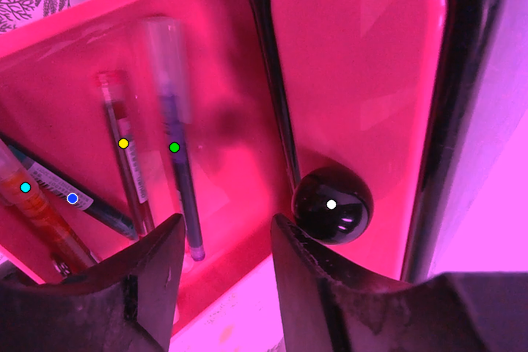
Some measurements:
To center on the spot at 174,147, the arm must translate left.
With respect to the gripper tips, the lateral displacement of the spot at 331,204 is 38 millimeters to the right.
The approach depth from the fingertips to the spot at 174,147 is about 28 millimeters.
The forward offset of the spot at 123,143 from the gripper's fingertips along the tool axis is 20 millimeters.
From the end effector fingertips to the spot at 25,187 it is 82 millimeters.
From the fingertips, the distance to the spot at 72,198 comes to 68 millimeters.
